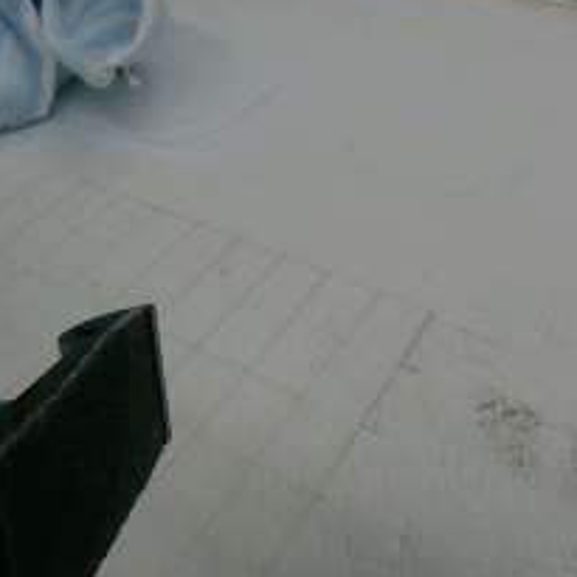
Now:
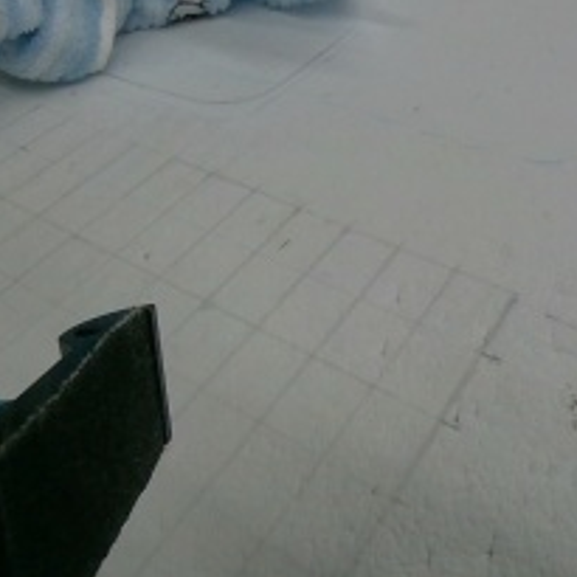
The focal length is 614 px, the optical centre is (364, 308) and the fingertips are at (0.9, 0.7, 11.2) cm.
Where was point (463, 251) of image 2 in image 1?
[387, 275]
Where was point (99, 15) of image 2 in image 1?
[40, 67]
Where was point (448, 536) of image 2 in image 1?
[365, 526]
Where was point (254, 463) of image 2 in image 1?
[190, 468]
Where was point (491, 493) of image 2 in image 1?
[404, 487]
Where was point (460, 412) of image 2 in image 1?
[379, 417]
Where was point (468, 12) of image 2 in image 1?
[398, 61]
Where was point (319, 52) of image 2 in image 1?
[259, 97]
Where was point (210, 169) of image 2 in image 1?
[157, 205]
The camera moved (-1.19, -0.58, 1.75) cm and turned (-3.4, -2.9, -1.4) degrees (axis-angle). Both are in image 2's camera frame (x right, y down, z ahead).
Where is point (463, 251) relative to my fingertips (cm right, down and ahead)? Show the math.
Same point in image 1: (387, 275)
Lens distortion: small
Corrected for the turn = (387, 275) rotated by (3.4, 2.9, 1.4) degrees = (420, 239)
Parallax in x = 420 - 463 = -43 px
Pixels from centre = 420 - 364 = 56 px
Depth = (focal length · move right - pixels from centre · move ahead) / parallax = (614 · (-1.19) - 56 · 1.75) / (-43) = (-730.66 - 98) / (-43) = -828.66 / (-43) = 19.3 cm
Right of the camera = (x - centre x) · depth / focal length = (463 - 364) · 19.3 / 614 = 3.1 cm
Down from the camera = (y - centre y) · depth / focal length = (251 - 308) · 19.3 / 614 = -1.8 cm
Offset = (right, down, depth) - fingertips = (3.1, -1.8, 19.3) - (0.9, 0.7, 11.2) = (2.2, -2.5, 8.1) cm
Between the fingers? no
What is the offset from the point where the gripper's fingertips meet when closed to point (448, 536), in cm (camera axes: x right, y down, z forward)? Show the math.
Same point in image 1: (365, 526)
Lens distortion: small
Corrected for the turn = (365, 526) rotated by (3.4, 2.9, 1.4) degrees = (391, 486)
Parallax in x = 391 - 448 = -57 px
Pixels from centre = 391 - 364 = 27 px
Depth = (focal length · move right - pixels from centre · move ahead) / parallax = (614 · (-1.19) - 27 · 1.75) / (-57) = (-730.66 - 47.25) / (-57) = -777.91 / (-57) = 13.6 cm
Right of the camera = (x - centre x) · depth / focal length = (448 - 364) · 13.6 / 614 = 1.9 cm
Down from the camera = (y - centre y) · depth / focal length = (536 - 308) · 13.6 / 614 = 5.1 cm
Offset = (right, down, depth) - fingertips = (1.9, 5.1, 13.6) - (0.9, 0.7, 11.2) = (1.0, 4.4, 2.4) cm
Between the fingers? no
